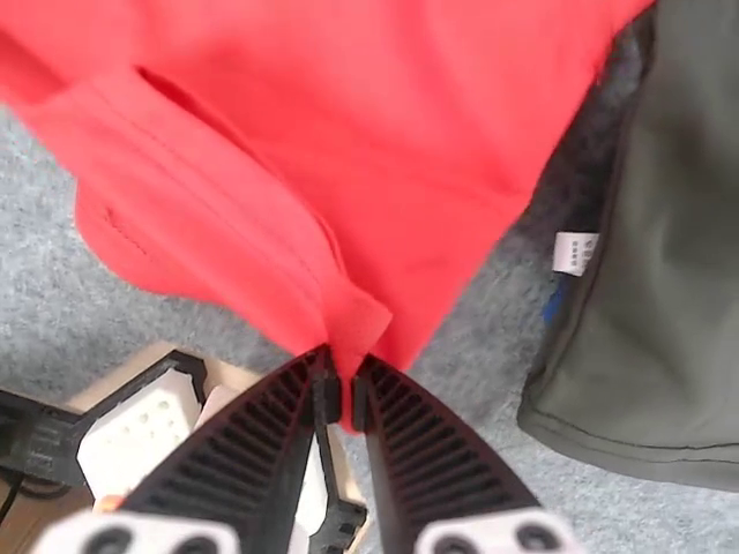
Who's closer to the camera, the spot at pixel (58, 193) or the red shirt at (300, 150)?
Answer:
the red shirt at (300, 150)
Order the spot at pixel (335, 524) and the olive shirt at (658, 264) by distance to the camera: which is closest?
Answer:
the olive shirt at (658, 264)
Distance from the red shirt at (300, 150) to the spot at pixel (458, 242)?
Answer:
about 2.3 inches
